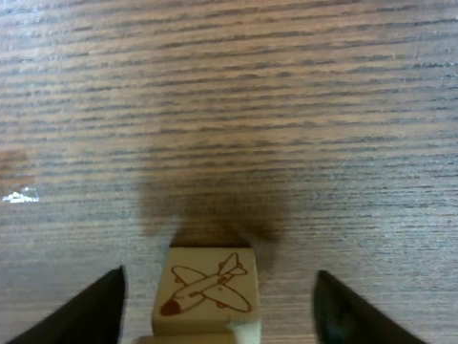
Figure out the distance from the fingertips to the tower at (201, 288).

It measures 6mm.

